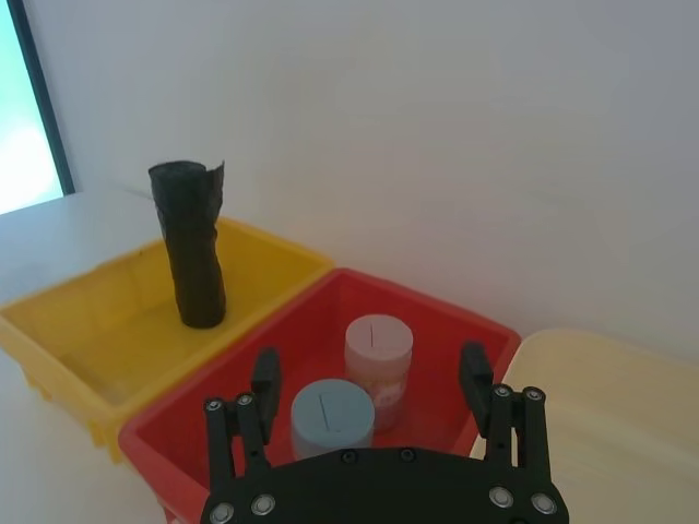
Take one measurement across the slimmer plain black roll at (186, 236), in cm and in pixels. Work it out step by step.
Actual size ≈ 16.2 cm
Edge pixels: (186, 160), (188, 325)
Size in the image = sqrt((188 - 186)^2 + (325 - 160)^2) = 165 px
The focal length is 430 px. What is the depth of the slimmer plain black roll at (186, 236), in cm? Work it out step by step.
Distance from the camera = focal length * actual size / size in the image = 430 * 16.2 / 165 = 42.2 cm
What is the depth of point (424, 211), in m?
0.441
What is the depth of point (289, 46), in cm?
44.8
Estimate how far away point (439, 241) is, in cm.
44.6
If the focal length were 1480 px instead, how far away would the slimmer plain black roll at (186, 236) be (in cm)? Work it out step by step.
Distance from the camera = focal length * actual size / size in the image = 1480 * 16.2 / 165 = 145.3 cm
